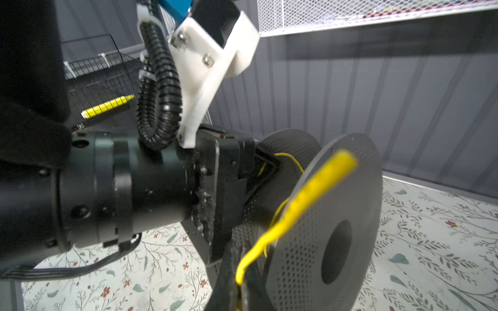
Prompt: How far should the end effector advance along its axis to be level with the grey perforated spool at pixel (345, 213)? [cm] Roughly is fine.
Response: 5

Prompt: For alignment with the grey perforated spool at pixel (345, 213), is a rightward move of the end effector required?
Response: Yep

